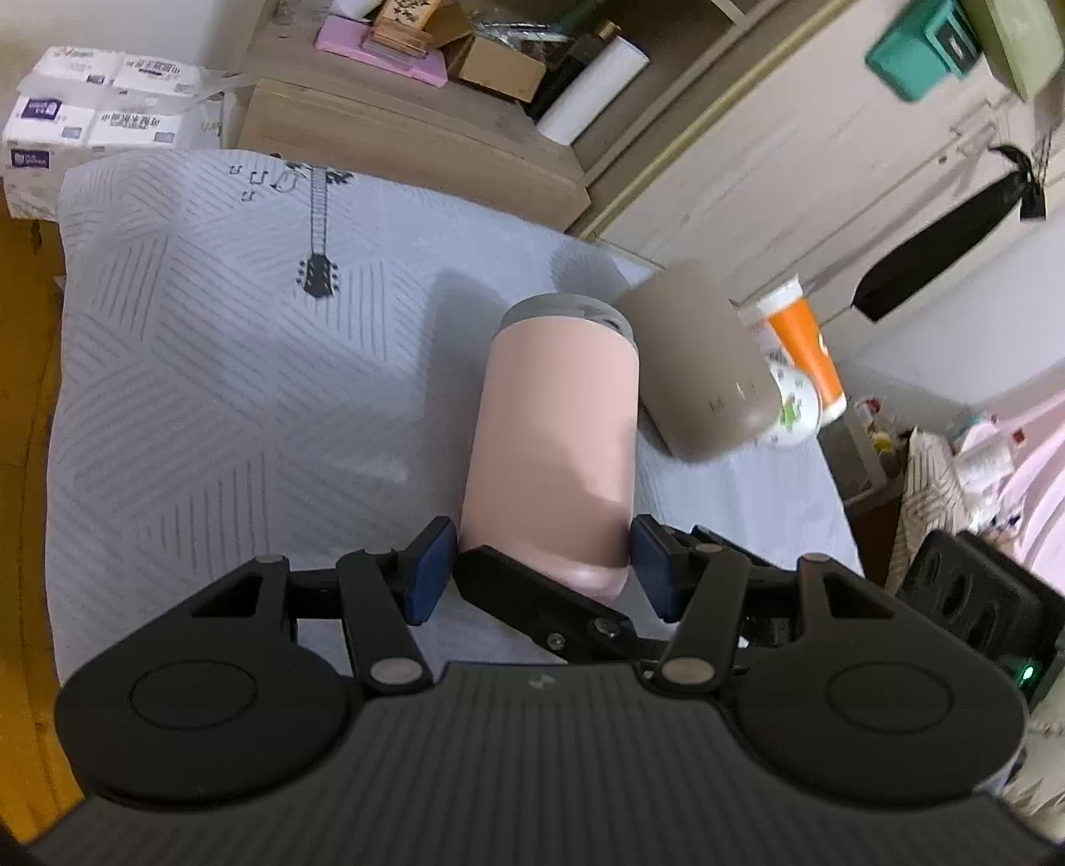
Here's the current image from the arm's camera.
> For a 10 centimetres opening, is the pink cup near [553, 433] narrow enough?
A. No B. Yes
B.
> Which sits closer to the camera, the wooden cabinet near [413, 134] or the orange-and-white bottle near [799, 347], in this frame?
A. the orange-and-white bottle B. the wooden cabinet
A.
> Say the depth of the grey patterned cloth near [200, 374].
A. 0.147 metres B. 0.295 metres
A.
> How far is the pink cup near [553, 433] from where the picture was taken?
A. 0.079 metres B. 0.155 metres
B.
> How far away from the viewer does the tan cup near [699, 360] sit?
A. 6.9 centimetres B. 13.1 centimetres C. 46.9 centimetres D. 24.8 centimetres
D.
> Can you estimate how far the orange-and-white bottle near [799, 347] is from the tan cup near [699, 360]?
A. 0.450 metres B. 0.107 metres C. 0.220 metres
C.
